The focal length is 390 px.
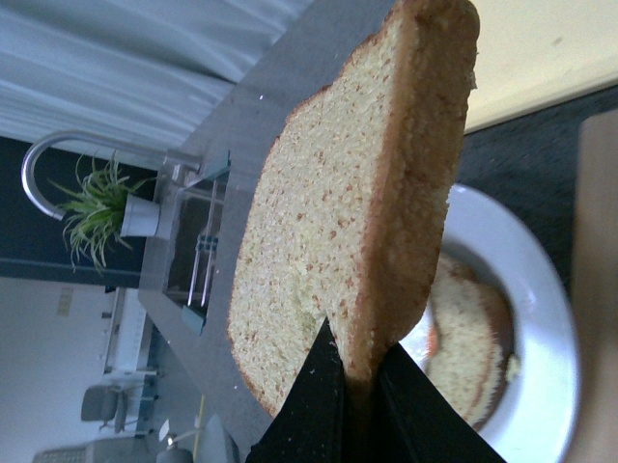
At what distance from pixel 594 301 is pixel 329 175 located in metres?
0.128

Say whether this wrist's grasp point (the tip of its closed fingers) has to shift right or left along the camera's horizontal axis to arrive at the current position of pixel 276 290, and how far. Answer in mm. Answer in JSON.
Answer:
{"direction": "left", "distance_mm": 20}

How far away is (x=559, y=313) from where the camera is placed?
16.2 centimetres

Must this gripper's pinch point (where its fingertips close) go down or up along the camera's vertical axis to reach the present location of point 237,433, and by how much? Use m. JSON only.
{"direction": "down", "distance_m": 0.256}

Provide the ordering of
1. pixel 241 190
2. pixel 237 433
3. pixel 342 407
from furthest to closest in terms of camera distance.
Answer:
pixel 241 190
pixel 237 433
pixel 342 407

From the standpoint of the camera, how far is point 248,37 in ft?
2.231

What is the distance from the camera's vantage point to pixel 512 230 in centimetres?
18.9

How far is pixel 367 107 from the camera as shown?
93 millimetres

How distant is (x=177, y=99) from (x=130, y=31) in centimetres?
31.4

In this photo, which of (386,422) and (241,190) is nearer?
(386,422)

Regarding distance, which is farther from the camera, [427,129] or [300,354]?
[300,354]

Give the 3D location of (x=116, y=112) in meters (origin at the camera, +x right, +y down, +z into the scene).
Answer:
(-0.554, -0.356, 1.096)

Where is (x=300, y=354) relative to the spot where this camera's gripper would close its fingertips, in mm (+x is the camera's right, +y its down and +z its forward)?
(-10, 12, 11)

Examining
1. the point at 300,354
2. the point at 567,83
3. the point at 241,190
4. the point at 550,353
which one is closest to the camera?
the point at 300,354

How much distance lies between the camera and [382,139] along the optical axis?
0.262 feet

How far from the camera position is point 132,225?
1525mm

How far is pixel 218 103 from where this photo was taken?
1.008m

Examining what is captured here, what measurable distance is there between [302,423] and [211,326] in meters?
0.704

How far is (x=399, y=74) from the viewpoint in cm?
7.9

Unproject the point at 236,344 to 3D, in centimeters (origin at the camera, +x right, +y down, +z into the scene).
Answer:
(-3.3, 4.9, 17.5)

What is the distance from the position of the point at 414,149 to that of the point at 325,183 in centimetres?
4.1

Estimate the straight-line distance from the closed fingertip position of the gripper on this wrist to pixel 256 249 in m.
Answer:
0.088

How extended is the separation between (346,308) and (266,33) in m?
0.697

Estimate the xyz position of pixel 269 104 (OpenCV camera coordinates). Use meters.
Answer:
(-0.066, -0.220, 0.640)

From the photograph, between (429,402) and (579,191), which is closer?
(429,402)

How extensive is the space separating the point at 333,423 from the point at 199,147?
1.151 m

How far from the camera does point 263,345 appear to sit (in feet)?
0.472
